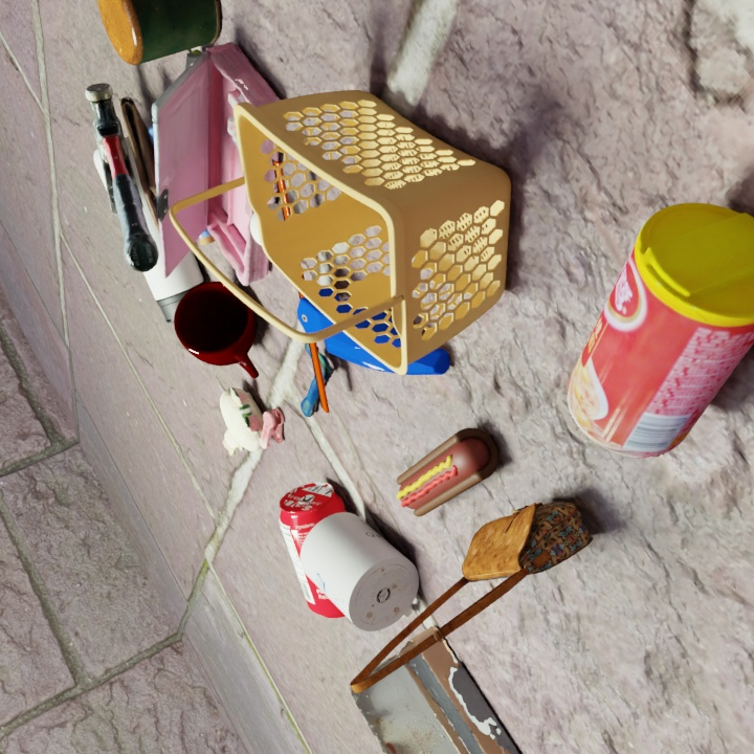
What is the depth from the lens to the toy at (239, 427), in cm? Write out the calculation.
Edge pixels: (228, 388), (234, 455)
Actual size across the view ≈ 8.2 cm
Size in pixels = √((234 - 228)² + (455 - 388)²) = 67 px
Focal length ≈ 960 px
Distance from the camera = focal length · actual size / size in pixels = 960 · 8.2 / 67 = 117.5 cm
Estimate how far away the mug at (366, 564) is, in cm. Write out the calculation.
Edge pixels: (315, 526), (404, 615)
Actual size across the view ≈ 13.0 cm
Size in pixels = √((404 - 315)² + (615 - 526)²) = 126 px
Distance from the camera = focal length · actual size / size in pixels = 960 · 13.0 / 126 = 99.0 cm
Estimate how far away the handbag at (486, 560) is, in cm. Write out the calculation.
Edge pixels: (350, 685), (587, 530)
Actual size across the view ≈ 18.9 cm
Size in pixels = √((587 - 350)² + (685 - 530)²) = 283 px
Distance from the camera = focal length · actual size / size in pixels = 960 · 18.9 / 283 = 64.1 cm
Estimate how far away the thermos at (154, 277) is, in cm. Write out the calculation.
Edge pixels: (97, 141), (177, 302)
Actual size across the view ≈ 21.7 cm
Size in pixels = √((177 - 97)² + (302 - 141)²) = 180 px
Distance from the camera = focal length · actual size / size in pixels = 960 · 21.7 / 180 = 115.7 cm
